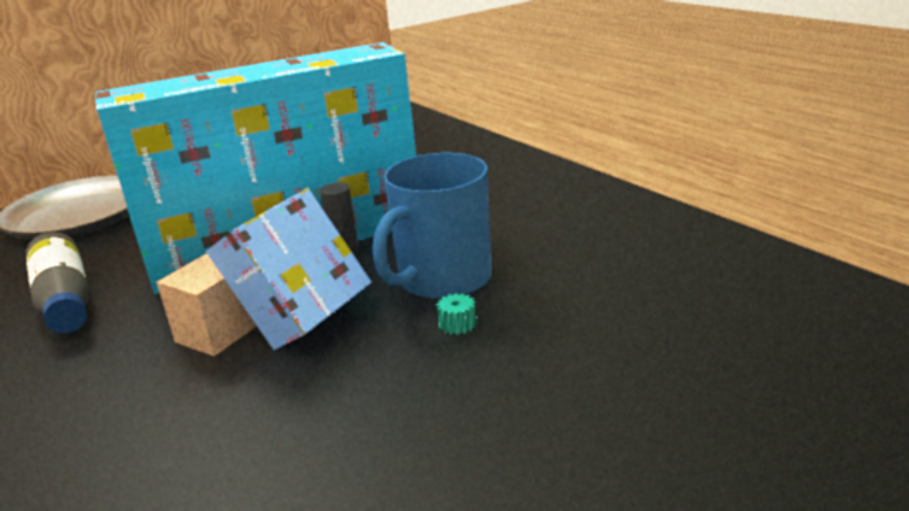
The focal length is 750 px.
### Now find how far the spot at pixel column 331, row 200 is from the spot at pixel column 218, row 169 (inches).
4

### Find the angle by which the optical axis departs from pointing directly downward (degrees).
62

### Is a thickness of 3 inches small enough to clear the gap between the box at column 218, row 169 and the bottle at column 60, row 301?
no

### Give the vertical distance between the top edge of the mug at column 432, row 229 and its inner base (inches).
4

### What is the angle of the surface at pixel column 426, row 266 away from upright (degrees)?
1

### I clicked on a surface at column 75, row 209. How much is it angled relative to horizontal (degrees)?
0

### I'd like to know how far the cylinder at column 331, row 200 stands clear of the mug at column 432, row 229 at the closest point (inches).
2

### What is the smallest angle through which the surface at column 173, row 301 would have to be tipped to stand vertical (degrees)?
0

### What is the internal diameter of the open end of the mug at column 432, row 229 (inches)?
3

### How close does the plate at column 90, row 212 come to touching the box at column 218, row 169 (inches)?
4

